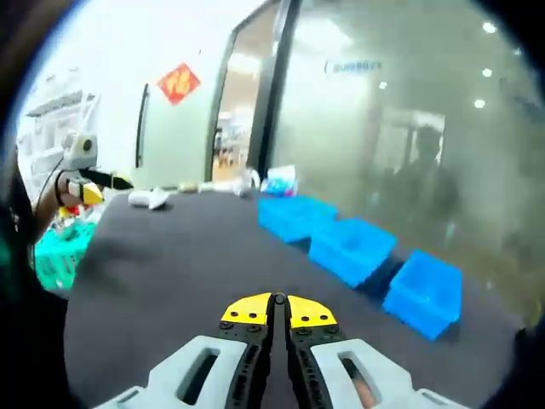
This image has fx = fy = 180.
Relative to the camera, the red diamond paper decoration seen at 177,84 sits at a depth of 113.0 centimeters.
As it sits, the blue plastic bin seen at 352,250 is 5.2 centimeters tall.
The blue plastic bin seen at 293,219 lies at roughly 35.0 centimeters from the camera.
